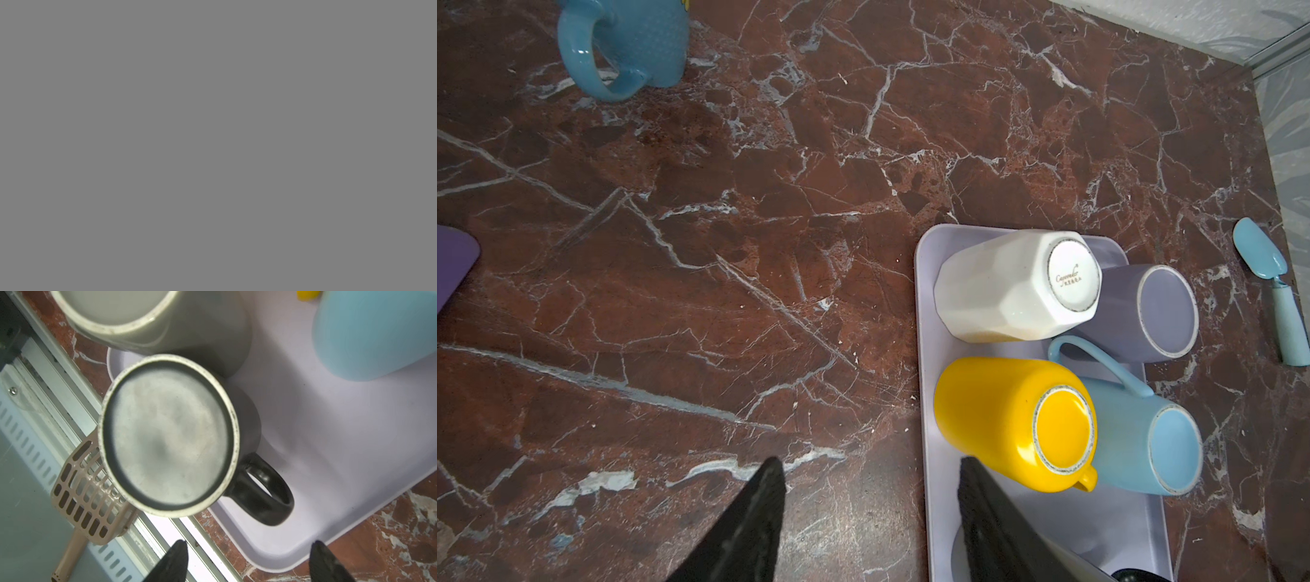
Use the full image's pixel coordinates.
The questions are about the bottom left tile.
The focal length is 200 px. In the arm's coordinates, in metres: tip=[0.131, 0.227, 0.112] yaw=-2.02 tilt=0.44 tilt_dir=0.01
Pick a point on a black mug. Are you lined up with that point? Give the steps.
Black mug: pixel (168, 436)
Where the gripper would land: (255, 512)
Error right in the picture ≈ -0.044 m
Error up in the picture ≈ 0.049 m
Picture right, in the arm's axes = (cos(yaw), sin(yaw)) = (cos(-2.02), sin(-2.02)) = (-0.434, -0.901)
Picture up, in the arm's axes = (-sin(yaw), cos(yaw)) = (0.901, -0.434)
Move = error right × picture right + error up × picture up = -0.044 × (-0.434, -0.901) + 0.049 × (0.901, -0.434) = (0.063, 0.018) m
New position = tip + move = (0.131, 0.227) + (0.063, 0.018) = (0.194, 0.245) m
Length of the move = √(0.063² + 0.018²) = 0.066 m
Lined up (within 0.02 m)? 0.066 ≥ 0.02, so no
